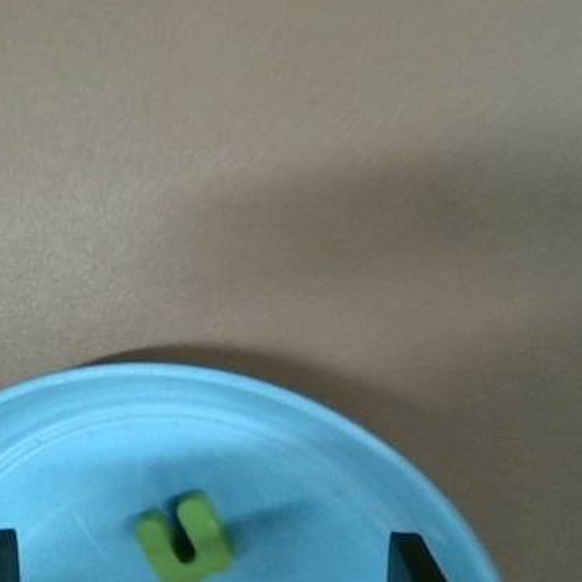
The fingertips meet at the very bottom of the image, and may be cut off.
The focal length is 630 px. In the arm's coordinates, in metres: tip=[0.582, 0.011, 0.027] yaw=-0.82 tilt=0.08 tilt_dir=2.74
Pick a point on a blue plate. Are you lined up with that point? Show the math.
Blue plate: pixel (13, 453)
Spot straight below the gripper: (210, 540)
Error right in the image ≈ -0.059 m
Error up in the image ≈ 0.025 m
Image right, in the arm's axes = (cos(yaw), sin(yaw)) = (cos(-0.82), sin(-0.82)) = (0.682, -0.731)
Image up, in the arm's axes = (-sin(yaw), cos(yaw)) = (0.731, 0.682)
Move = error right × image right + error up × image up = -0.059 × (0.682, -0.731) + 0.025 × (0.731, 0.682) = (-0.022, 0.060) m
New position = tip + move = (0.582, 0.011) + (-0.022, 0.060) = (0.560, 0.071) m
Distance to move = √((-0.022)² + 0.060²) = 0.064 m
Lined up (within 0.02 m)? 0.064 ≥ 0.02, so no
